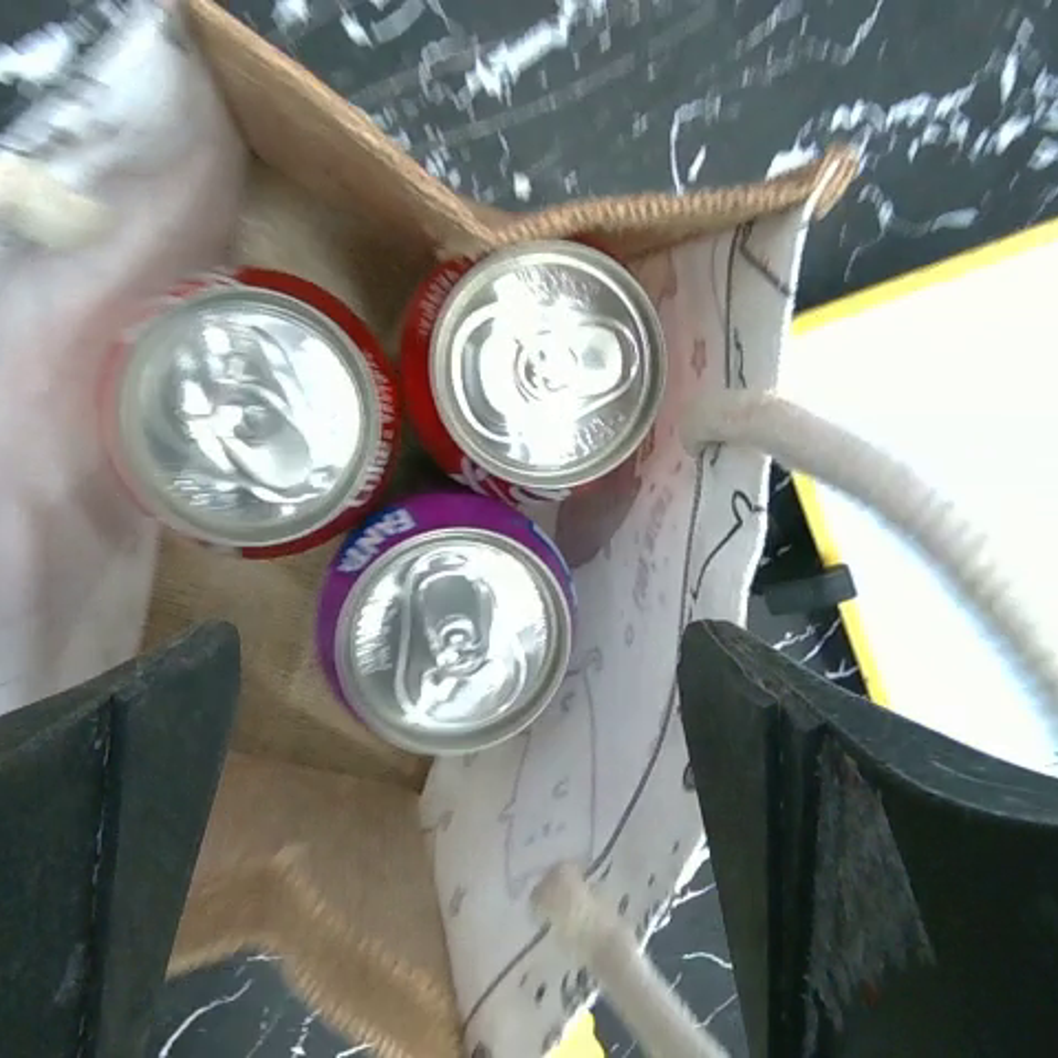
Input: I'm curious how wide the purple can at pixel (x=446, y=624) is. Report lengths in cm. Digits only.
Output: 5.8
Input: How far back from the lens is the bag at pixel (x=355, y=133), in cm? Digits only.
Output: 14.0
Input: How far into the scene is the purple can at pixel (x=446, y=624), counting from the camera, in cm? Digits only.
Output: 19.8
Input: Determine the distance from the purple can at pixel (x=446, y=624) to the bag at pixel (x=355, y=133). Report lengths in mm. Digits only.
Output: 104
